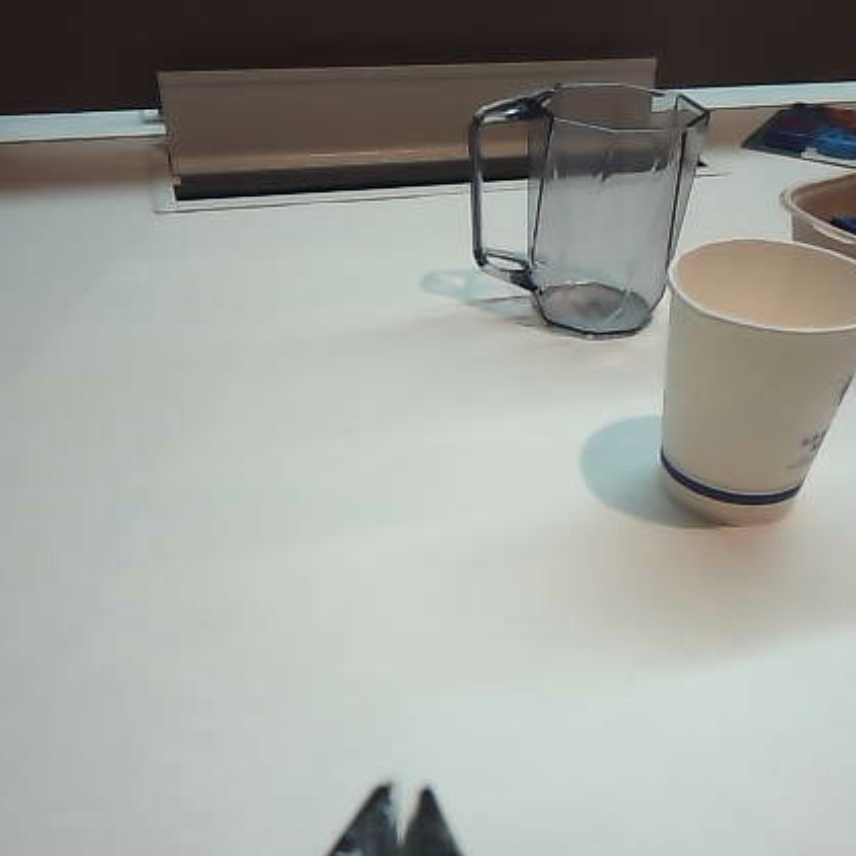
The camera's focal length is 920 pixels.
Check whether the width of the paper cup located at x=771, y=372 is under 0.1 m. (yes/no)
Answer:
Yes
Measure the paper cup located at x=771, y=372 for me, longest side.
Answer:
0.102 m
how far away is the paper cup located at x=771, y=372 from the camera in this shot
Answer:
0.292 m
